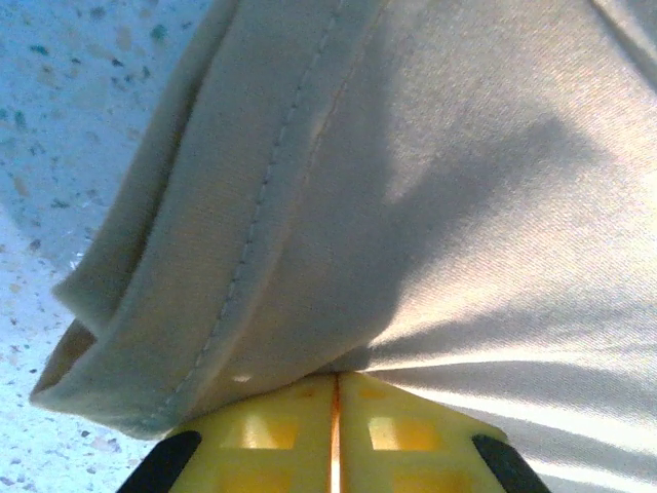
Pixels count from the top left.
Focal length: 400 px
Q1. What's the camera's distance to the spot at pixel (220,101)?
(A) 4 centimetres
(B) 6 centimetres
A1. (B) 6 centimetres

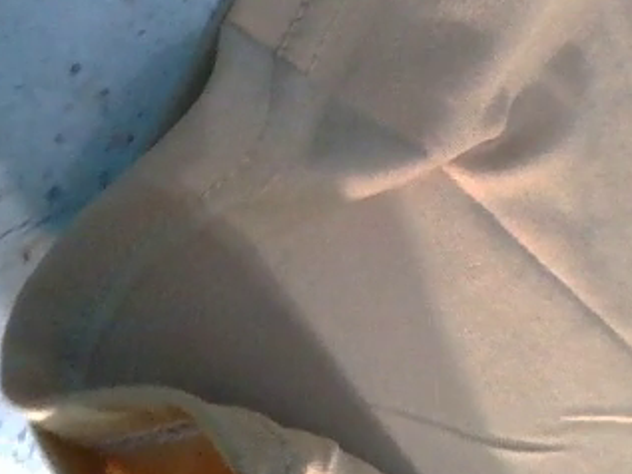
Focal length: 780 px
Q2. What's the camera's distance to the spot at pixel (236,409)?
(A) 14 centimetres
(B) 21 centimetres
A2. (A) 14 centimetres

